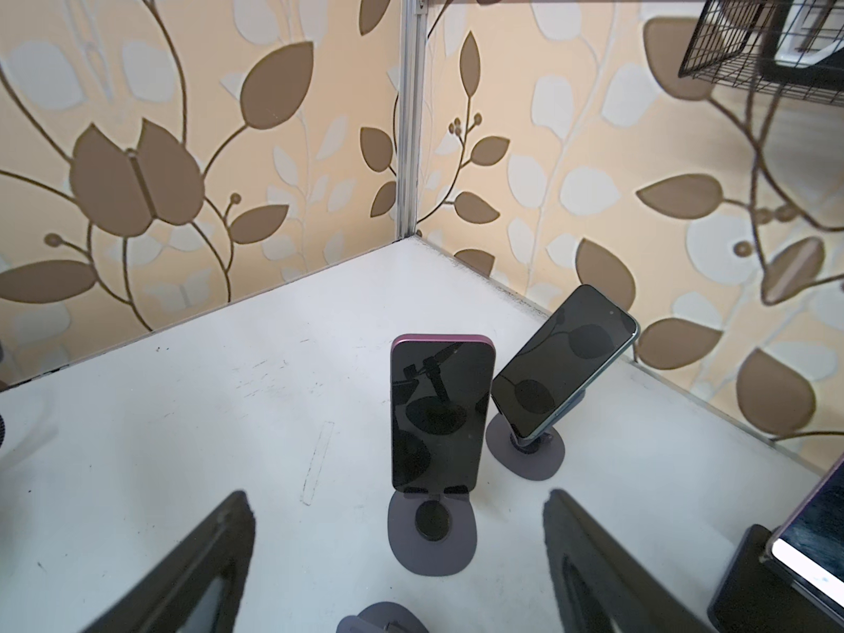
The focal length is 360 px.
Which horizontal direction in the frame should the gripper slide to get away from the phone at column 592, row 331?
left
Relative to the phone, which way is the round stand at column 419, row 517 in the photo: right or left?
left
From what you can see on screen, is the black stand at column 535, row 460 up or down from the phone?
down
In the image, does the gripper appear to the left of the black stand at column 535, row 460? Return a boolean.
True
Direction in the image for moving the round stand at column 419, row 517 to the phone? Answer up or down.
up
